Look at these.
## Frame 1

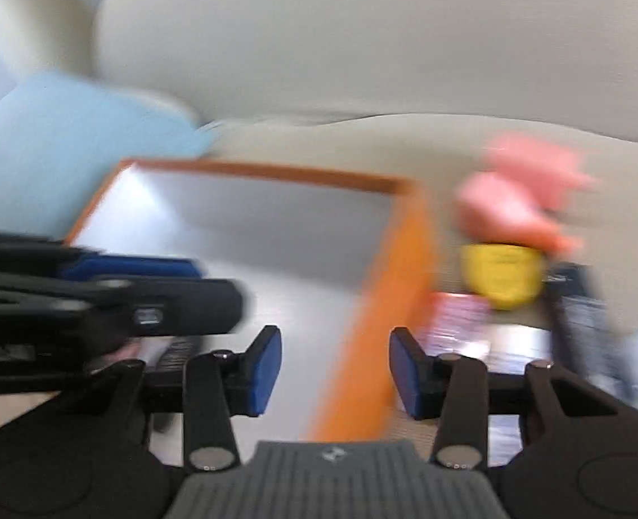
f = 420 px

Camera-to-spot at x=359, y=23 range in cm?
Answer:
45.7
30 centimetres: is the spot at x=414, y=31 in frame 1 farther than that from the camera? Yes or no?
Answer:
Yes.
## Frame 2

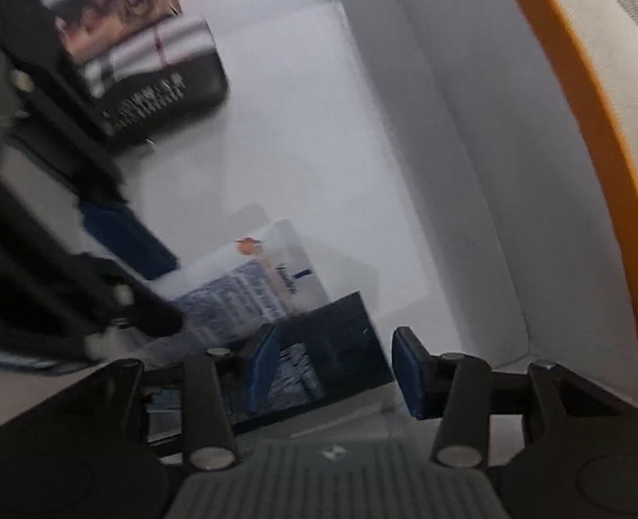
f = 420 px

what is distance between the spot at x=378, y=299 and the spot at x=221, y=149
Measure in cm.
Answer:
11.2
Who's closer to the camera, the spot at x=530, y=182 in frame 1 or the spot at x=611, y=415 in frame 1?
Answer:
spot at x=611, y=415 in frame 1
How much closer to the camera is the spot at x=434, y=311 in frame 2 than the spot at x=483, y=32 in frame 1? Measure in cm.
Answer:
19.2
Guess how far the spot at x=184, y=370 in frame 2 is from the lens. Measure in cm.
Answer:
8.9
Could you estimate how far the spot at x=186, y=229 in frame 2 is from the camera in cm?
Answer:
20.9
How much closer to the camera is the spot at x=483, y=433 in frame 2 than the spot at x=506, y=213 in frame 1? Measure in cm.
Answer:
27.0
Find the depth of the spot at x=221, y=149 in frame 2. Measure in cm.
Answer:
21.2
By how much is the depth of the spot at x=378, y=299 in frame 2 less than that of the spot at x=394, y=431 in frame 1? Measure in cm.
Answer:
9.6
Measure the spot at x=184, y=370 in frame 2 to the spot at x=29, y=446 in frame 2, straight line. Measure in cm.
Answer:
4.1
